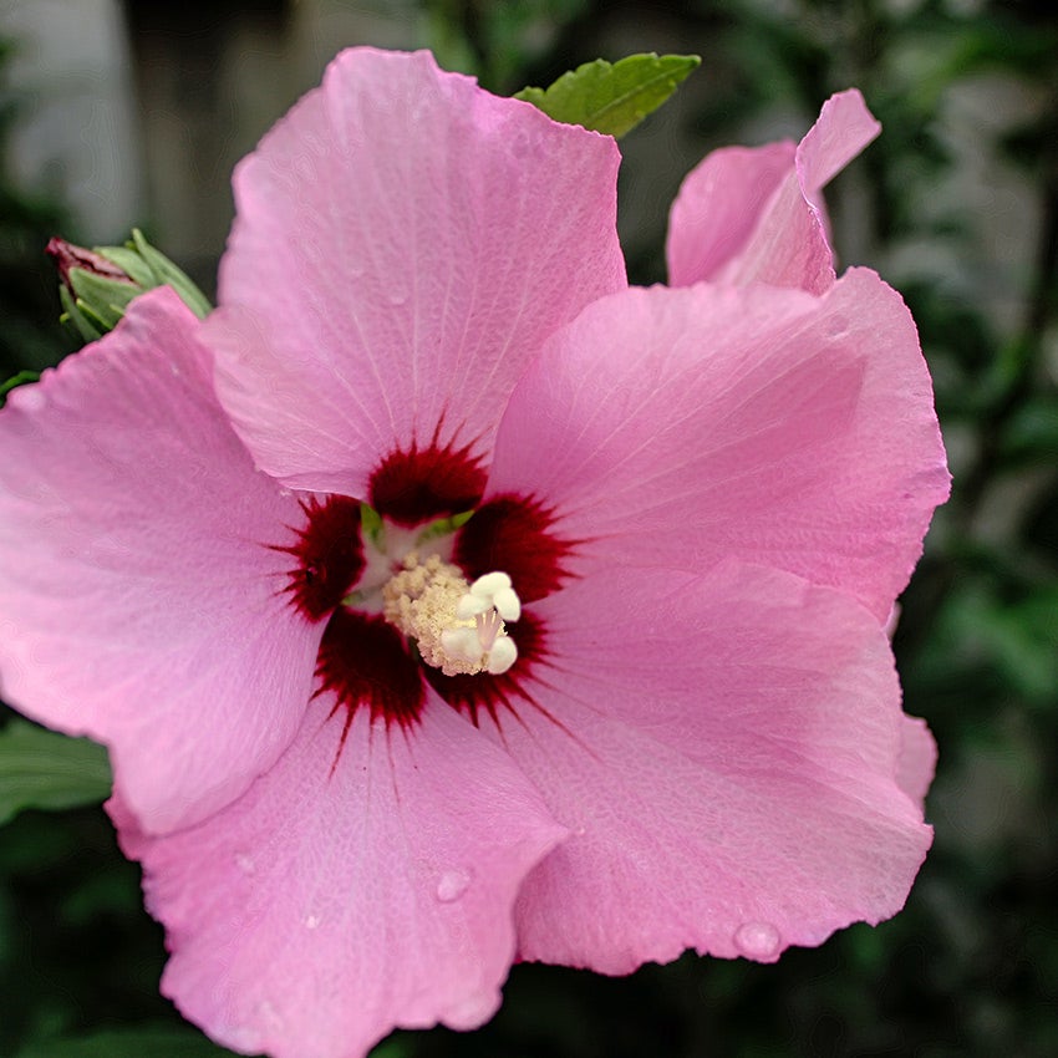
Give the depth of the white flower part located at (453, 615) relative to the camera. (Unit: m) Number only. -> 0.207
Estimate the distance between the camera and the unopened bud located at (115, 281). (Unit: m) Number only. -> 0.196
The white flower part located at (453, 615) from the pink petal located at (734, 433), distance in m? Number only. -> 0.041
